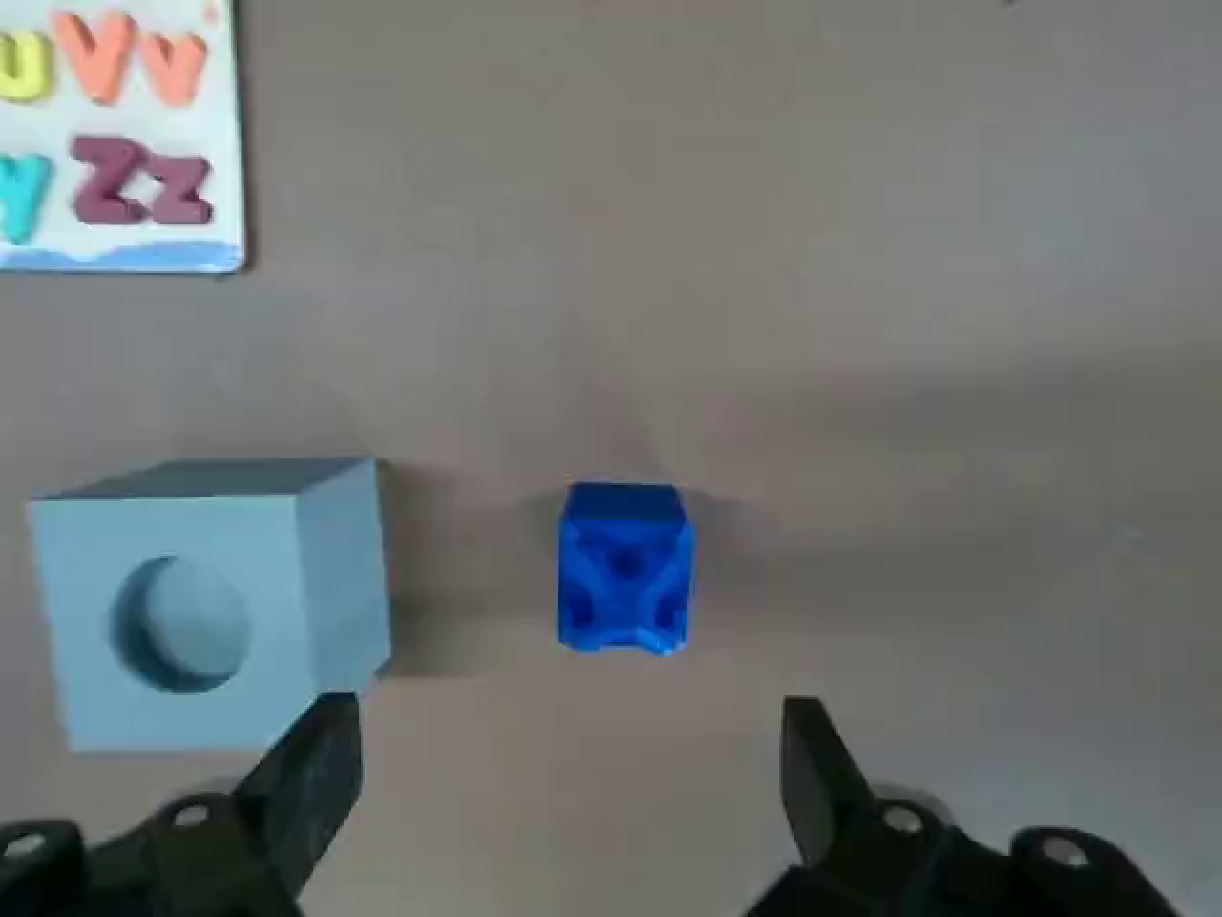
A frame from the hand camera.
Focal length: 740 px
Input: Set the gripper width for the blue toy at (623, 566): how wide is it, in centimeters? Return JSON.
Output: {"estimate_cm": 4.5}
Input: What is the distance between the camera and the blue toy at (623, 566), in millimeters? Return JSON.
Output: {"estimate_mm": 245}
